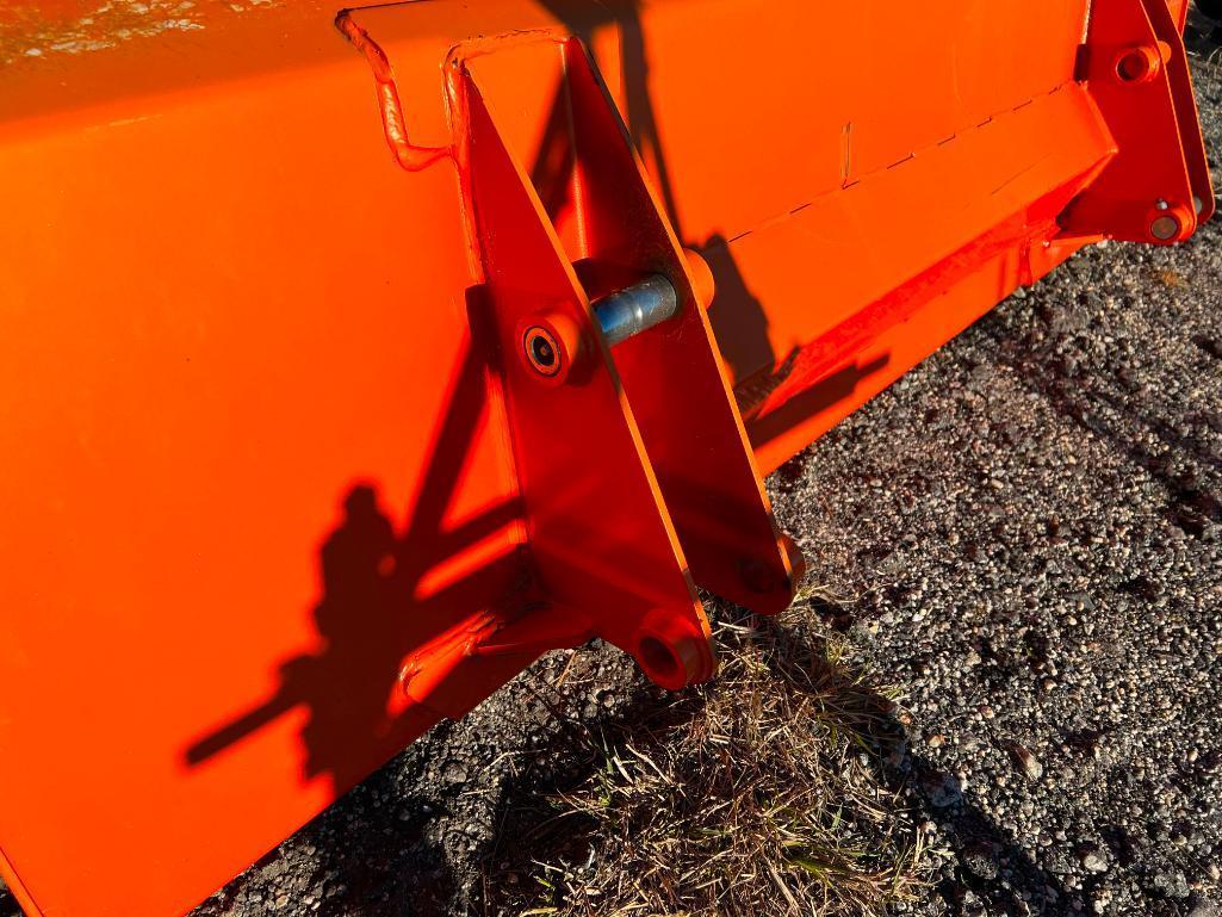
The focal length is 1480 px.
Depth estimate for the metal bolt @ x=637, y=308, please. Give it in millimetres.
That's 944 mm.
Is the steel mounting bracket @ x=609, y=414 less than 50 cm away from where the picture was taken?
Nope
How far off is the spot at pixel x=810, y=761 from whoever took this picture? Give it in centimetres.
It's 124.1 cm away.
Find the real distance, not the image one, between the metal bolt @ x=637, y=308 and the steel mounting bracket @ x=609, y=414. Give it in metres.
The distance is about 0.071 m.
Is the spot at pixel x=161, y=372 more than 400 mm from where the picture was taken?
Yep
